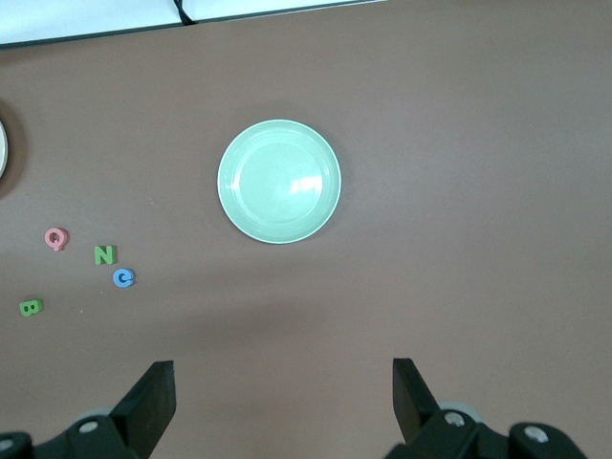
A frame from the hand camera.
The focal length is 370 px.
how wide the green plate is?
=> ~199 mm.
What's the depth to the green plate?
=> ~611 mm.
